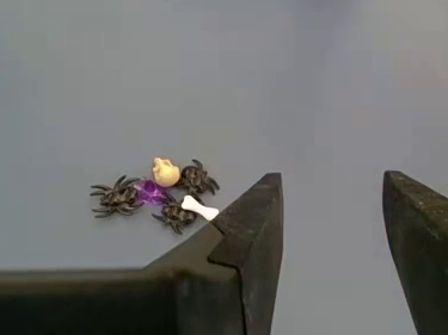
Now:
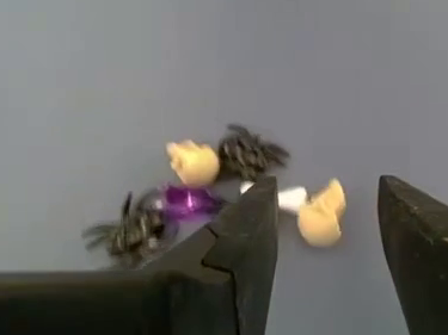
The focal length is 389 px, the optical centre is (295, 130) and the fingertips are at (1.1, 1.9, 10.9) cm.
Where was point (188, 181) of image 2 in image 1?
[158, 181]
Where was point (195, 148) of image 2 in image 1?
[170, 165]
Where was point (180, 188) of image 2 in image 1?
[153, 183]
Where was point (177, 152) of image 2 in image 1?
[159, 163]
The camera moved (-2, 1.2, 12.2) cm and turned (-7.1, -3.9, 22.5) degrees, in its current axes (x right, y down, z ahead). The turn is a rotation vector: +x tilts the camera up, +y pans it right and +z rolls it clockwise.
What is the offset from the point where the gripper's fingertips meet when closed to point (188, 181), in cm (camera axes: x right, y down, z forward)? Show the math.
Same point in image 1: (158, 181)
Lens distortion: small, but there's too little parallax to triangulate reliably
Depth ≈ 14.6 cm
Right of the camera = (x - centre x) * depth / focal length = (188 - 295) * 14.6 / 389 = -4.0 cm
Down from the camera = (y - centre y) * depth / focal length = (181 - 130) * 14.6 / 389 = 1.9 cm
From the fingertips = (right, down, depth) - fingertips = (-4.0, 1.9, 14.6) - (1.1, 1.9, 10.9) = (-5.1, 0.0, 3.7) cm
If I closed now, would that point be between the fingertips? no
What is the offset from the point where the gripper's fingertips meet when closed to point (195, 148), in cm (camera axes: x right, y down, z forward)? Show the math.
Same point in image 1: (170, 165)
Lens distortion: small, but there's too little parallax to triangulate reliably
Depth ≈ 15.0 cm
Right of the camera = (x - centre x) * depth / focal length = (195 - 295) * 15.0 / 389 = -3.9 cm
Down from the camera = (y - centre y) * depth / focal length = (148 - 130) * 15.0 / 389 = 0.7 cm
From the fingertips = (right, down, depth) - fingertips = (-3.9, 0.7, 15.0) - (1.1, 1.9, 10.9) = (-5.0, -1.2, 4.1) cm
If I closed now, would that point be between the fingertips? no
